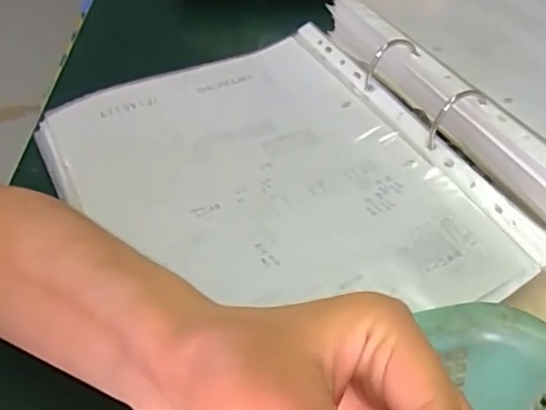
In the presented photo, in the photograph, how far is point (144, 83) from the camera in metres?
0.452

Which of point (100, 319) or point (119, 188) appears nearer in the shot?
point (100, 319)

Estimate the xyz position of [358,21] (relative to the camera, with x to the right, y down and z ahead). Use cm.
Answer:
(7.4, -16.0, 46.6)

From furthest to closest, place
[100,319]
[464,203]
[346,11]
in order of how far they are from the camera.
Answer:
[346,11], [464,203], [100,319]

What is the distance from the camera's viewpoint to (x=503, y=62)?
0.421 meters

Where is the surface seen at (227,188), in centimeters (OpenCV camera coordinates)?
(-2.8, -1.2, 38.0)

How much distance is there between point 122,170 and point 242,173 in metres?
0.081

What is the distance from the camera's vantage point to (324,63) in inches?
18.32

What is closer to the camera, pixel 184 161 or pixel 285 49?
pixel 184 161

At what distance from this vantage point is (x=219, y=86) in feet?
1.488

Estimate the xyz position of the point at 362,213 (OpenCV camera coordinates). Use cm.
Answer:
(5.9, 0.5, 36.1)

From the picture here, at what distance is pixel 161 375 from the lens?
0.632ft

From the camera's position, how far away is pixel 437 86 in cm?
41.0

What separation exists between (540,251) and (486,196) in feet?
0.165

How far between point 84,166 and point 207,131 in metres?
0.085

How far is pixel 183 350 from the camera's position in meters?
0.188

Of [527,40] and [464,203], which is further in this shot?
[527,40]

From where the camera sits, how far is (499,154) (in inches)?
14.55

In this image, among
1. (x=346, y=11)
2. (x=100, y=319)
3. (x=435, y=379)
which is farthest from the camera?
(x=346, y=11)

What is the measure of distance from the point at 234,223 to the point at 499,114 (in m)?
0.197

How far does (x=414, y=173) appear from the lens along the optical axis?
0.375 meters

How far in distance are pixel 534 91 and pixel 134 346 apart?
13.05 inches

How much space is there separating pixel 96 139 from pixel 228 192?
0.378 feet
